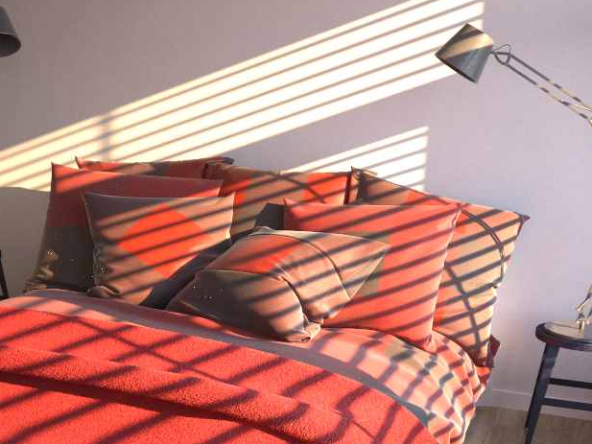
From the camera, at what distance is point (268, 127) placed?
396 centimetres

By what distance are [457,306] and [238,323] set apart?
0.89m

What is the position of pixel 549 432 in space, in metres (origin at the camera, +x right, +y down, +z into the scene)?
(1.06, 0.88, 3.44)

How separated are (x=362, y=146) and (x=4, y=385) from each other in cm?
209

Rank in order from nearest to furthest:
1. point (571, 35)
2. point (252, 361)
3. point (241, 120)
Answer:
1. point (252, 361)
2. point (571, 35)
3. point (241, 120)

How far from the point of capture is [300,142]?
392 cm

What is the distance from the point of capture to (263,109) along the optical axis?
3958mm

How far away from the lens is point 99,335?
7.92 ft

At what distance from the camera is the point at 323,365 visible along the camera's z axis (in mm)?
2554

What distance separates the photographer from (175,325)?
294 centimetres

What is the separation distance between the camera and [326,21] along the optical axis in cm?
381

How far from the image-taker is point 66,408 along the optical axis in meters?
2.07

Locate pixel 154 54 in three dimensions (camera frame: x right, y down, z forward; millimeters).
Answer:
(-658, -785, 4104)

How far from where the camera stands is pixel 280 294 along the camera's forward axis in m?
2.84

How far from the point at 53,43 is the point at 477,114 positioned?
2089mm

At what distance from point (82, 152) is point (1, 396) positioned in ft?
7.62

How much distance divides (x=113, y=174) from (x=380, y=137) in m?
1.17

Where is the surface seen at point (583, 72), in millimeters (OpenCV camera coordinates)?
(1189, -618, 3480)

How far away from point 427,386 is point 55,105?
2520mm

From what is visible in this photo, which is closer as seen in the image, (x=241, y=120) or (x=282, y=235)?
(x=282, y=235)

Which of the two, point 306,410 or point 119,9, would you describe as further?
point 119,9

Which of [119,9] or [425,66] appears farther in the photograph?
[119,9]

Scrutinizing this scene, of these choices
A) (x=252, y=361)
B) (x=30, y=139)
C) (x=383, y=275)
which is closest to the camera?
(x=252, y=361)
